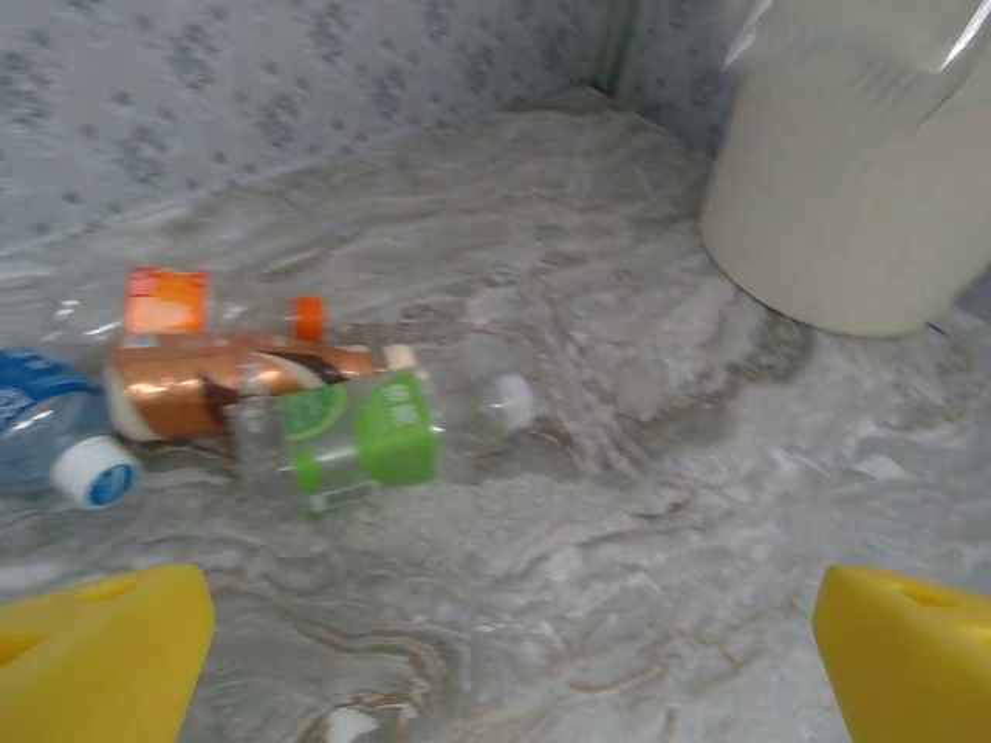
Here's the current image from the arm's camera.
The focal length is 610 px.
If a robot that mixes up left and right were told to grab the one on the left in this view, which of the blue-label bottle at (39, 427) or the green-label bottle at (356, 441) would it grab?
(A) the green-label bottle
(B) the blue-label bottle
A
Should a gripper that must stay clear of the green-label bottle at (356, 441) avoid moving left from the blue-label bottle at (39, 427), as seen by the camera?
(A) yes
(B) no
B
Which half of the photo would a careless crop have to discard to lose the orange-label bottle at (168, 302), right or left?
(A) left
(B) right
A
